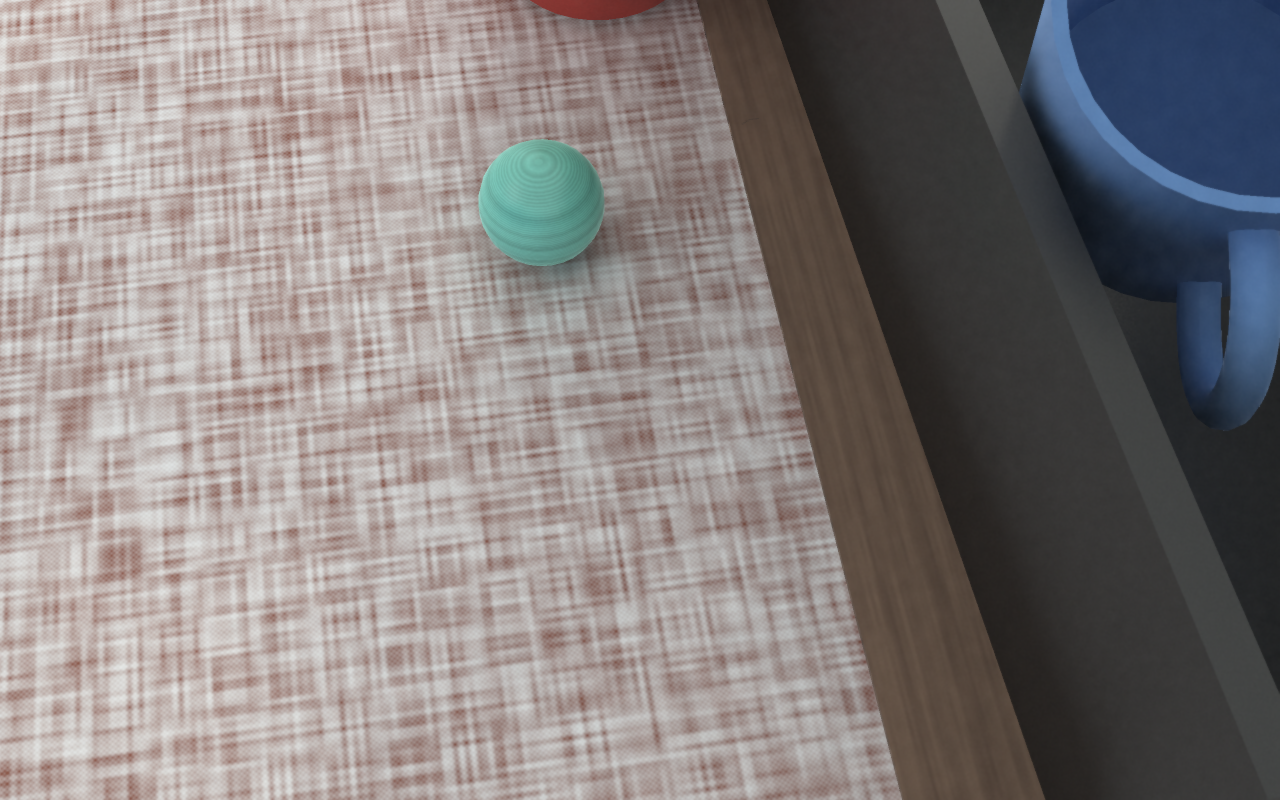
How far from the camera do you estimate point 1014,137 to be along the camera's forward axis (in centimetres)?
38.2

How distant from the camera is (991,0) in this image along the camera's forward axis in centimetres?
56.4

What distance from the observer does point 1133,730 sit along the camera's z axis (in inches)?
14.29

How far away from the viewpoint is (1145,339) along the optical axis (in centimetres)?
49.7

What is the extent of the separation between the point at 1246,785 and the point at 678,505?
191 millimetres

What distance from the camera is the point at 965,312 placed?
1.388ft

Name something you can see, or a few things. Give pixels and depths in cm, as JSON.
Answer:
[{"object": "ball", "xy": [541, 202], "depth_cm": 48.9}]

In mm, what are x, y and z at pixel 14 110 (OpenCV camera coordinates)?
(-185, -86, 548)

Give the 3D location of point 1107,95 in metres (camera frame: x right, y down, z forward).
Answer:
(0.117, -0.076, 0.464)

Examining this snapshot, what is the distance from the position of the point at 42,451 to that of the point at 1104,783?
280mm

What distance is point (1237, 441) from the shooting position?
479mm

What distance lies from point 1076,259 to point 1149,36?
125mm

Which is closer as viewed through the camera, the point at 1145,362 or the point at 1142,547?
the point at 1142,547

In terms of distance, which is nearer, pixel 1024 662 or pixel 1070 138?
pixel 1070 138

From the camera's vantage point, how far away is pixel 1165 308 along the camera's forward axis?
0.502 m

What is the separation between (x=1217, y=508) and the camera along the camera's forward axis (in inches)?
18.45

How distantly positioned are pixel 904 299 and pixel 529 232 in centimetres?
10.1
